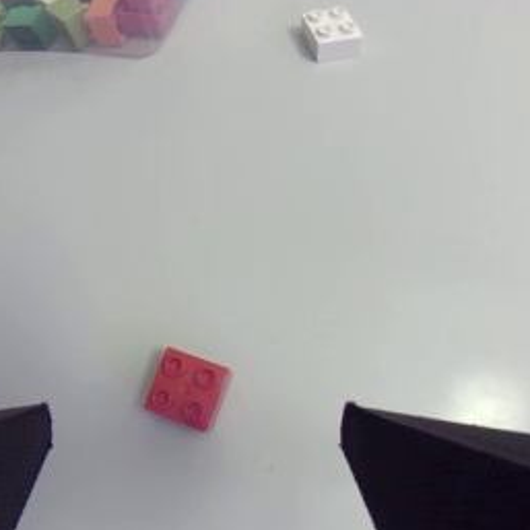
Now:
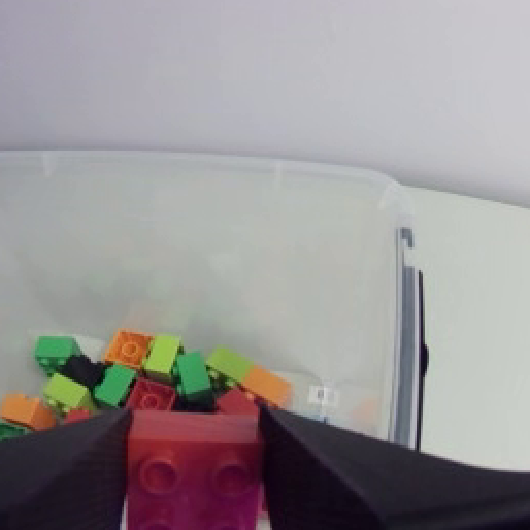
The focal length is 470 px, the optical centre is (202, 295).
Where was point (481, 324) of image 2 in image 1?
out of view
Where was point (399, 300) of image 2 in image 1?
out of view
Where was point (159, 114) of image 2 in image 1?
out of view
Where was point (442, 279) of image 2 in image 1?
out of view
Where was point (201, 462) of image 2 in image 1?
moved
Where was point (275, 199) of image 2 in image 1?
out of view
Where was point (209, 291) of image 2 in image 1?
out of view
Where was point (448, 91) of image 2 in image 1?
out of view
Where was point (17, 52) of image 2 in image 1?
out of view
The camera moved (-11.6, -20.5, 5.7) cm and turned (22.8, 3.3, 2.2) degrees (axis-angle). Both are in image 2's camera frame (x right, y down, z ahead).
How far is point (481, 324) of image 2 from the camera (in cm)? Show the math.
In image 1: out of view, so can't triangulate
Depth ≈ 35.9 cm
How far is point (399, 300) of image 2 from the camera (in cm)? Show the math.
In image 1: out of view, so can't triangulate
Depth ≈ 19.5 cm
